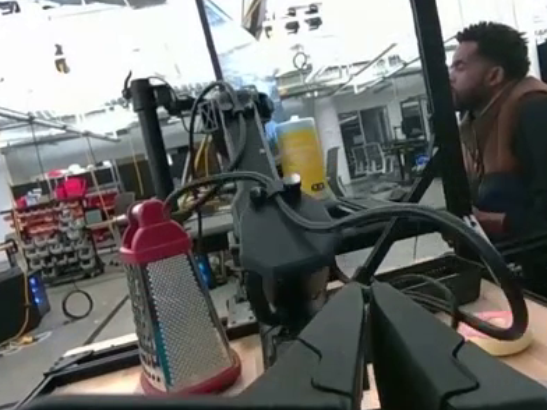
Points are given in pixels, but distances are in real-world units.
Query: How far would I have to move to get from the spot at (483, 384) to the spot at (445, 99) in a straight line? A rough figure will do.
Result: 31 inches
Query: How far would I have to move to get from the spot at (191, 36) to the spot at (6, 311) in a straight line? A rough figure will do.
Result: 120 inches
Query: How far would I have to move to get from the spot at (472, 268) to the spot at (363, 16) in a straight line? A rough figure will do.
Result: 176 inches
